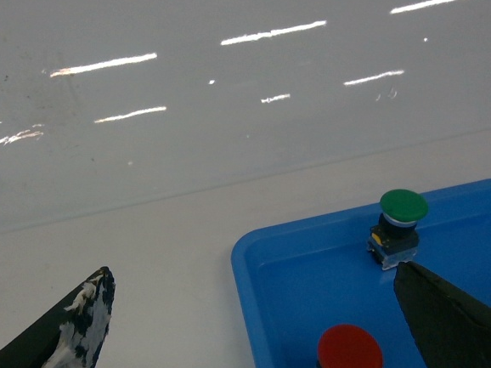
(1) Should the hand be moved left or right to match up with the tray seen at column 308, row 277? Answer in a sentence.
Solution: The tray seen at column 308, row 277 is positioned to the gripper's right.
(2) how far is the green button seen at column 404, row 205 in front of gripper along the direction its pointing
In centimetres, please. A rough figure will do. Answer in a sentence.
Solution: Along the gripper's pointing direction, the green button seen at column 404, row 205 lies ahead of the fingertips by 17 cm.
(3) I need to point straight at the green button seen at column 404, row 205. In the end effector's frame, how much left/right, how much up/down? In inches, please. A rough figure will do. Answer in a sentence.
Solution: Aligning the claw with the green button seen at column 404, row 205 in the end effector's frame takes 6 in right and 3 in down.
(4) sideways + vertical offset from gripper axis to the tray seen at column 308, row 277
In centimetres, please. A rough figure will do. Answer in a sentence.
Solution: The sideways and vertical offset from the gripper's axis to the tray seen at column 308, row 277 is 7 cm right and 17 cm down.
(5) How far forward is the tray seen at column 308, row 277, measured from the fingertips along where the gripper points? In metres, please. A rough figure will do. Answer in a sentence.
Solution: In the pointing direction, the distance still to close between the jaws and the tray seen at column 308, row 277 is 0.18 m.
